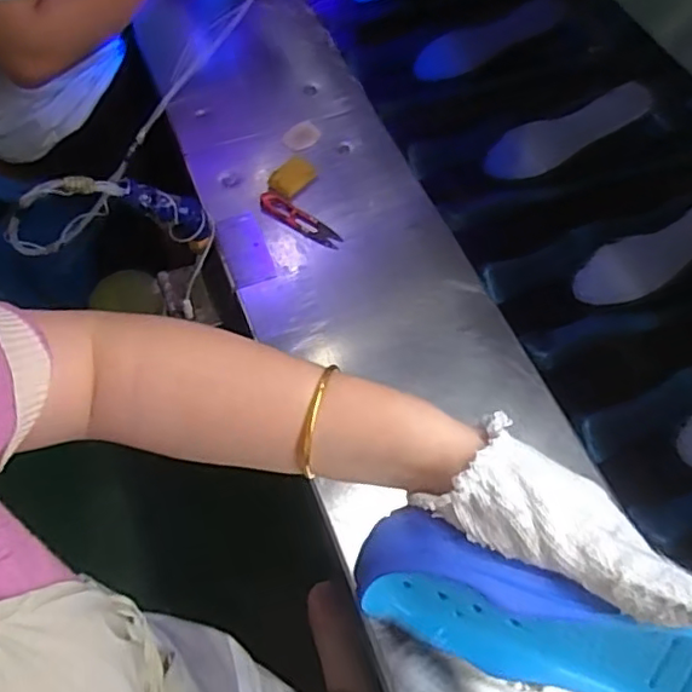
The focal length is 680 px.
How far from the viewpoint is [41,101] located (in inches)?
34.52

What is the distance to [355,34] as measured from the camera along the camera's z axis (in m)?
0.969

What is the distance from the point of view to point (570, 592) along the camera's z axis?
1.066 ft

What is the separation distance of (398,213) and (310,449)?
1.424 ft

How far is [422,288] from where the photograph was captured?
694mm

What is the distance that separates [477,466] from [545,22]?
2.589ft

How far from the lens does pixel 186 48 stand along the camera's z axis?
0.806 metres

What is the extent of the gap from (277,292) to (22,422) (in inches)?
15.27

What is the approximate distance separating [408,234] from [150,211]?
0.274 metres

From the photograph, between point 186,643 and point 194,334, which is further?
point 186,643

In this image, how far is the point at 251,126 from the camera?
796 mm

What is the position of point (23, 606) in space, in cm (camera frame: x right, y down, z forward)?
(-12.3, 9.6, 26.5)

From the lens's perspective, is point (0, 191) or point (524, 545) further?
point (0, 191)

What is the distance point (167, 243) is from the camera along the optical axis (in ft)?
3.769

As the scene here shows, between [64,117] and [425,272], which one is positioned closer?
[425,272]

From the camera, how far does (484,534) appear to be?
1.089 feet

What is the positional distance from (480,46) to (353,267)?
43.5 cm

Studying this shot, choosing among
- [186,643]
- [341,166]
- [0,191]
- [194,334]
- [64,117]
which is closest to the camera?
[194,334]

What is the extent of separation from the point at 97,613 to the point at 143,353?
12.2cm

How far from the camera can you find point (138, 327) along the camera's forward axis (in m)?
0.368

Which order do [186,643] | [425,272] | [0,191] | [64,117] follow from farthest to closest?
[0,191], [64,117], [425,272], [186,643]

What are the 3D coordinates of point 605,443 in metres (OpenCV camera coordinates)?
(0.248, 0.087, 0.682)

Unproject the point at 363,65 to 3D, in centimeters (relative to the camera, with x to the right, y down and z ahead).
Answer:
(2.4, -40.8, 93.4)
